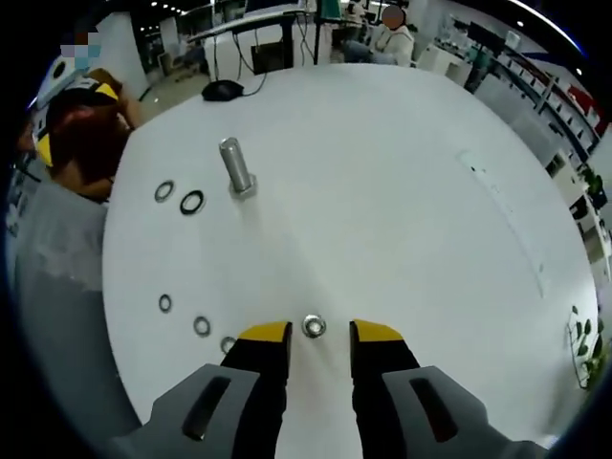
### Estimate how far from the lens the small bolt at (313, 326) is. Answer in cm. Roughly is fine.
16 cm

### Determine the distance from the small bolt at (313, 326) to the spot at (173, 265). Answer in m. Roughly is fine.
0.15 m

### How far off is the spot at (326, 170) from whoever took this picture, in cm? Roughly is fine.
23 cm

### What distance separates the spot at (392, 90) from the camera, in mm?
369 mm

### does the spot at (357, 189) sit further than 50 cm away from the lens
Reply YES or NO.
NO

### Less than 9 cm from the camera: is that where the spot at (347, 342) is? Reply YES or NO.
NO

